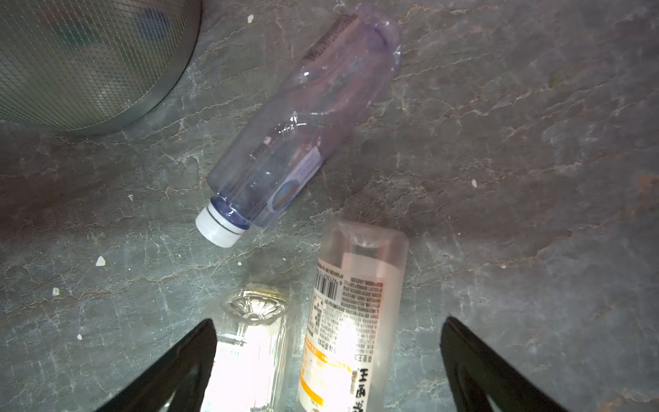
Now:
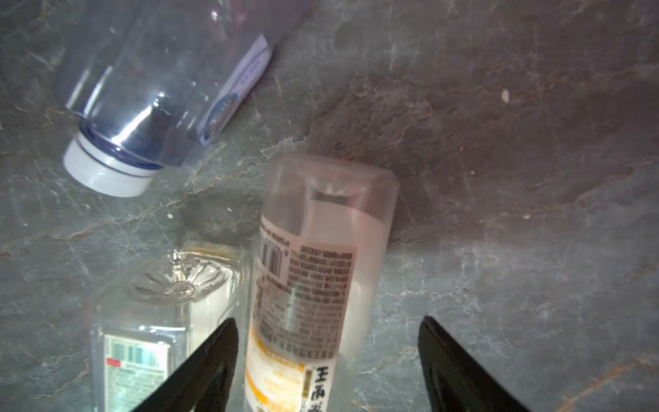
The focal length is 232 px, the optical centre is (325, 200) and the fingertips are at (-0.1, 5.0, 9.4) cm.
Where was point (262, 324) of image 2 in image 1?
[319, 337]
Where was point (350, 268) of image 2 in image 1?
[382, 293]
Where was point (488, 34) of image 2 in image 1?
[457, 147]
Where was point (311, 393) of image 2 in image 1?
[356, 391]
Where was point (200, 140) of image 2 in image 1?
[269, 209]
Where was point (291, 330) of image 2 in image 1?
[343, 338]
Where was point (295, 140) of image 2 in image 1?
[334, 210]
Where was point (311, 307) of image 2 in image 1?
[357, 320]
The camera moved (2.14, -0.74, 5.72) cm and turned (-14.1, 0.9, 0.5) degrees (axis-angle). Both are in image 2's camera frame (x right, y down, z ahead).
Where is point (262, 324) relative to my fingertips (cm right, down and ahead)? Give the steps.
In image 1: (319, 337)
Lens distortion: small
Without the rotation = (319, 337) rotated by (14.1, -0.9, -0.5) degrees = (317, 269)
Shift in x = 317 - 262 = 55 px
Pixels from centre = 317 - 325 = -8 px
Depth = (focal length * move right - pixels from centre * move ahead) / shift = (232 * 2.14 - (-8) * 5.72) / 55 = (496.48 - (-45.76)) / 55 = 542.24 / 55 = 9.9 cm
Right of the camera ~ -2.7 cm
Down from the camera ~ 4.9 cm
From the fingertips = (right, down, depth) - fingertips = (-2.7, 4.9, 9.9) - (-0.1, 5.0, 9.4) = (-2.6, -0.1, 0.5) cm
Is that point where the fingertips would close? maybe
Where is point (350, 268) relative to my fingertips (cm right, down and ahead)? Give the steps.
In image 1: (382, 293)
Lens distortion: small, but non-square pixels can throw off triangulation
Depth by eye ~ 8.5 cm
Right of the camera ~ 0.9 cm
Down from the camera ~ 2.3 cm
From the fingertips = (right, down, depth) - fingertips = (0.9, 2.3, 8.5) - (-0.1, 5.0, 9.4) = (1.0, -2.7, -0.9) cm
Is that point where the fingertips would close? no
